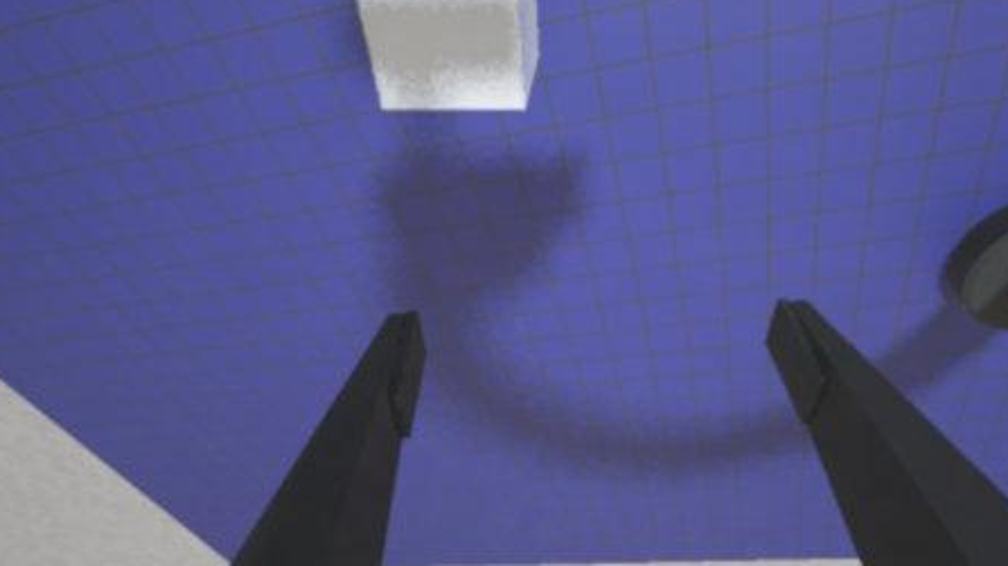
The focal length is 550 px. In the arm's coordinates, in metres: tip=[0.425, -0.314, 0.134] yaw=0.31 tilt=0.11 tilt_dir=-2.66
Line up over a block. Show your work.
Block: at (452, 30)
Going straight down, the gripper lands at: (598, 21)
Error right in the picture ≈ -0.053 m
Error up in the picture ≈ 0.016 m
Picture right, in the arm's axes = (cos(yaw), sin(yaw)) = (cos(0.31), sin(0.31)) = (0.952, 0.305)
Picture up, in the arm's axes = (-sin(yaw), cos(yaw)) = (-0.305, 0.952)
Move = error right * picture right + error up * picture up = -0.053 * (0.952, 0.305) + 0.016 * (-0.305, 0.952) = (-0.055, -0.001) m
Goal = tip + move = (0.425, -0.314) + (-0.055, -0.001) = (0.370, -0.315) m
Distance to move = sqrt((-0.055)^2 + (-0.001)^2) = 0.055 m
Already lined up (within 0.02 m)? 0.055 >= 0.02, so no
